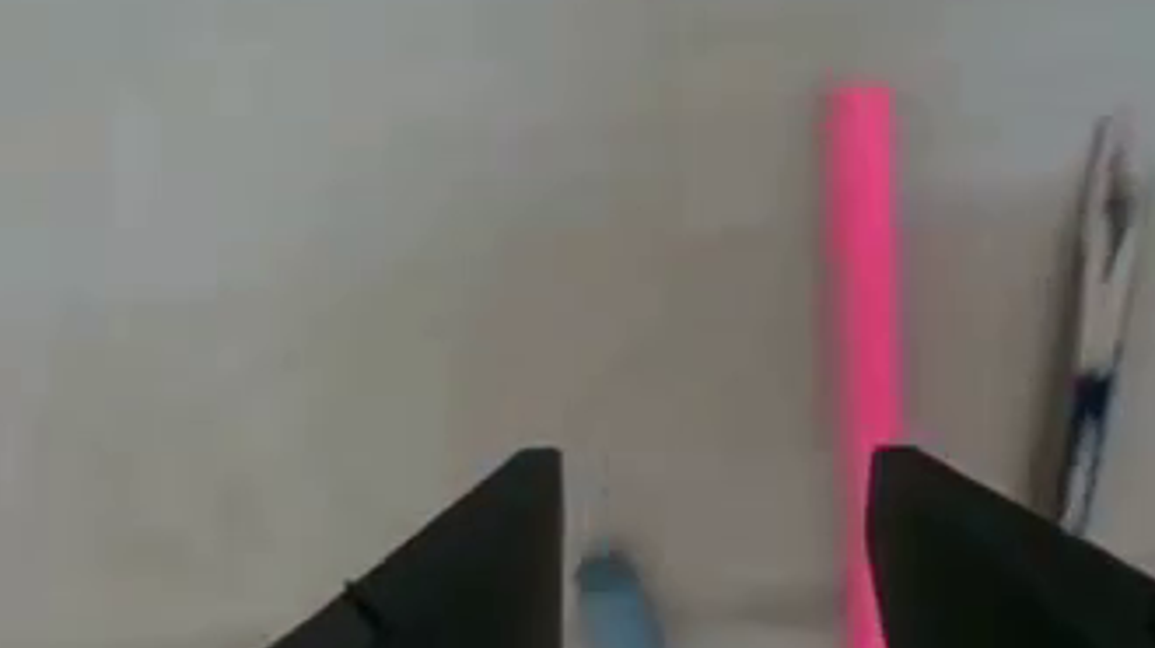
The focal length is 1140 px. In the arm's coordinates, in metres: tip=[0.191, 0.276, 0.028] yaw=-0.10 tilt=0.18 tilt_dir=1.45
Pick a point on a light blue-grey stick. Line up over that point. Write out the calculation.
Light blue-grey stick: pixel (614, 600)
Going straight down, the gripper lands at: (698, 415)
Error right in the picture ≈ -0.011 m
Error up in the picture ≈ -0.024 m
Picture right, in the arm's axes = (cos(yaw), sin(yaw)) = (cos(-0.10), sin(-0.10)) = (0.995, -0.100)
Picture up, in the arm's axes = (-sin(yaw), cos(yaw)) = (0.100, 0.995)
Move = error right × picture right + error up × picture up = -0.011 × (0.995, -0.100) + (-0.024) × (0.100, 0.995) = (-0.013, -0.023) m
New position = tip + move = (0.191, 0.276) + (-0.013, -0.023) = (0.178, 0.253) m
Length of the move = √((-0.013)² + (-0.023)²) = 0.026 m
Lined up before the move (within 0.02 m)? 0.026 ≥ 0.02, so no
